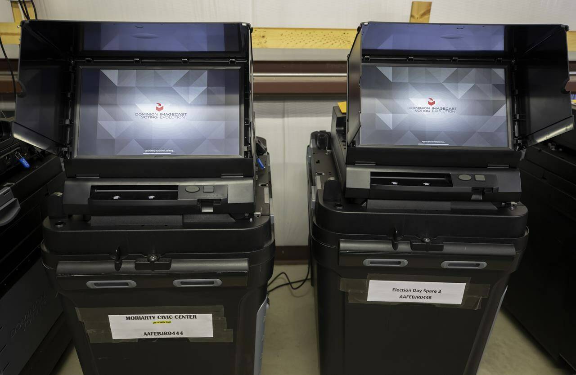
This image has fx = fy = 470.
The screen bezel at 156,68 and the illuminated screen at 159,111 are 0.1 metres apart.
The clear tape on label at 105,332 and the black plastic housing at 86,49 are 0.7 metres apart.
The point at 399,160 and the point at 405,54 are 0.3 metres apart.
The point at 206,46 and the point at 398,143 are 0.5 metres apart.
